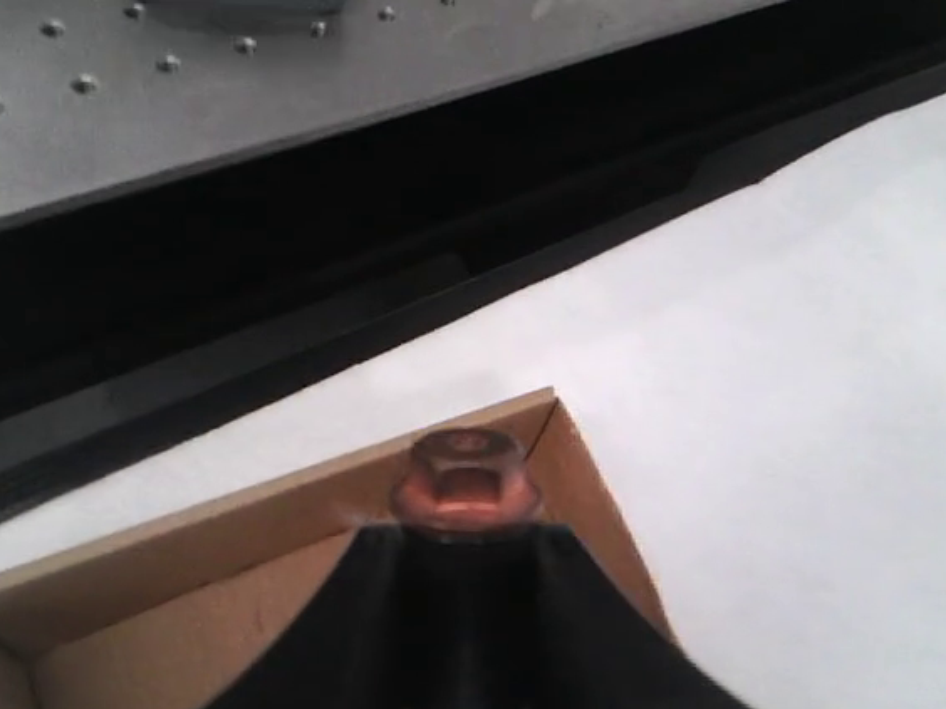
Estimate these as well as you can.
**Question:** If the gripper is at the image centre, which way, right or left, must it move in the image to get away from the white cloth near x=769, y=364?
**Answer:** left

**Question:** To hold on to the part of the white cloth near x=769, y=364 with a single half-width crop, which side should I cut away, left or right?
**Answer:** left

